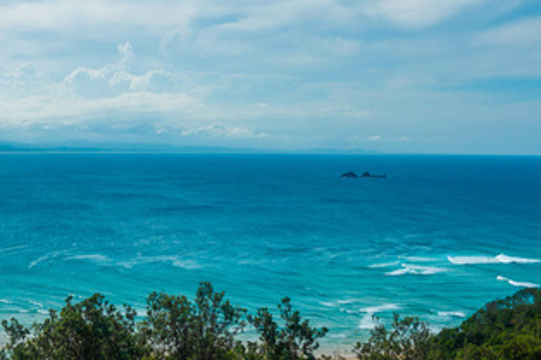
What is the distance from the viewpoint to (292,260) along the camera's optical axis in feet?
259

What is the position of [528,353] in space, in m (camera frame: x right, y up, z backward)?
(15.02, -10.64, -31.91)

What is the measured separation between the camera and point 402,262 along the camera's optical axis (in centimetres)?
8094

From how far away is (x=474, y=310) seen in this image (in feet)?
205

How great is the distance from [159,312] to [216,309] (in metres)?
3.60

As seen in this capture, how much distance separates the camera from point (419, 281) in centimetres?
7136

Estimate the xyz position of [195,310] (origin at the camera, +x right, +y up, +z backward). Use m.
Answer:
(-4.79, -8.26, -30.43)

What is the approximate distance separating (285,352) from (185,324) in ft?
26.7

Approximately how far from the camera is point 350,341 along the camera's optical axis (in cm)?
5043

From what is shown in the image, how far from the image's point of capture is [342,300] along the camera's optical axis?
61.6m

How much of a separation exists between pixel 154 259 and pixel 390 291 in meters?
34.1

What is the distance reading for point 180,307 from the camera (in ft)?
98.0

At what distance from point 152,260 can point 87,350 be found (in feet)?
177

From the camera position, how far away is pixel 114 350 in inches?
860

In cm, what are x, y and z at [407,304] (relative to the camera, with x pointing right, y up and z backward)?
(1586, -1536, -6269)

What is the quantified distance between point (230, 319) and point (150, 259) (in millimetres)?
47329

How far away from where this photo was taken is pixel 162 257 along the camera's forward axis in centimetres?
7661
